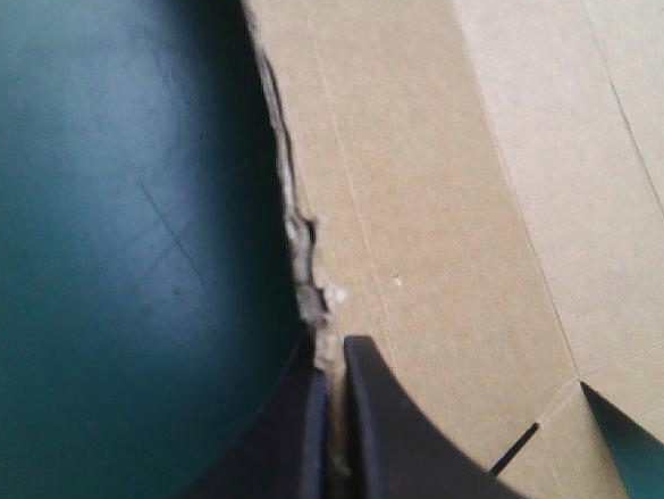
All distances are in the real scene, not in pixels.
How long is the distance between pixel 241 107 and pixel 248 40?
0.137 ft

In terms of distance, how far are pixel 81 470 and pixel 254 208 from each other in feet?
0.509

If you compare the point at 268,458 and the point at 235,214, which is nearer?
the point at 268,458

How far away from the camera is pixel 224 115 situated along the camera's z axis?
0.318 metres

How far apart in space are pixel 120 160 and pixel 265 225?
0.277 feet

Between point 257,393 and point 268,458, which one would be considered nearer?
point 268,458

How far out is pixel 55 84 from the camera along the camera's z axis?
301mm

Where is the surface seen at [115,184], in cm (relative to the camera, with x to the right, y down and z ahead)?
(-11.6, -3.5, 30.0)

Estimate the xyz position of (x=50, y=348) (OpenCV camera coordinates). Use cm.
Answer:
(-14.0, 4.9, 28.3)

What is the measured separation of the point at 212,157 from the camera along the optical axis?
1.025 feet

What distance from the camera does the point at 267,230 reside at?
0.313 meters

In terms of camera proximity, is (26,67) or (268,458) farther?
(26,67)

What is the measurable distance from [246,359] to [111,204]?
4.30 inches

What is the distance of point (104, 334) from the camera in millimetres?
288

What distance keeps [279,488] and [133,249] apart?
0.251 m

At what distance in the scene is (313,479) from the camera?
0.239 ft

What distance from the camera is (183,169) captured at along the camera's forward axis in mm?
308

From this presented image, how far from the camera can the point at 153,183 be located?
304 millimetres

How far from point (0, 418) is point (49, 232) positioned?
9.2cm

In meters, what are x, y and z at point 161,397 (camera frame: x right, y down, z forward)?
(-0.086, 0.075, 0.289)

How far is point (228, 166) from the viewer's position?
31.4 cm
